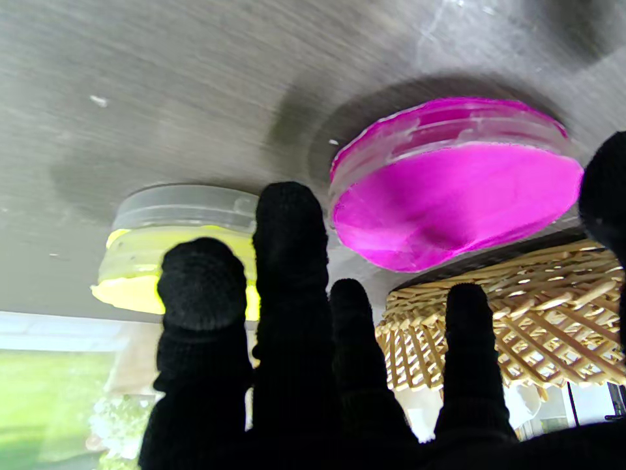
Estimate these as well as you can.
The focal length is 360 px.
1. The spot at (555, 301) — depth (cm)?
16 cm
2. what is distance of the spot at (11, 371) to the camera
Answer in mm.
392 mm
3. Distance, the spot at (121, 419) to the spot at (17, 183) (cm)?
36 cm
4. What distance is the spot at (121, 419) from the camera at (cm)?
41 cm
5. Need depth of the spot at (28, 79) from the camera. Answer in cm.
10 cm
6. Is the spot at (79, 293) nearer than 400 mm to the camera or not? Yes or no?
yes
